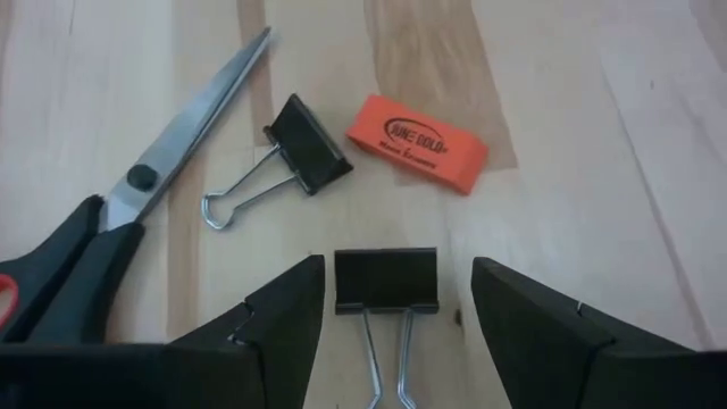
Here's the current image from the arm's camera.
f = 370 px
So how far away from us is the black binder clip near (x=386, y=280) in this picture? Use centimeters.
The camera is 11.7 centimeters from the black binder clip near (x=386, y=280).
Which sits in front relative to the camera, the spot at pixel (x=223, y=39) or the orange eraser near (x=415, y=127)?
The orange eraser near (x=415, y=127) is closer to the camera.
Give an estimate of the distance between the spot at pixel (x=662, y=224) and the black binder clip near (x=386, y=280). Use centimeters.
They're about 9.9 centimeters apart.
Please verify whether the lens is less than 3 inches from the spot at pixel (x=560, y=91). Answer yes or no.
no
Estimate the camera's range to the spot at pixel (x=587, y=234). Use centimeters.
Looks like 12.8 centimeters.
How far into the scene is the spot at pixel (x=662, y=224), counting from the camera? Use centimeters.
12.8 centimeters, roughly.
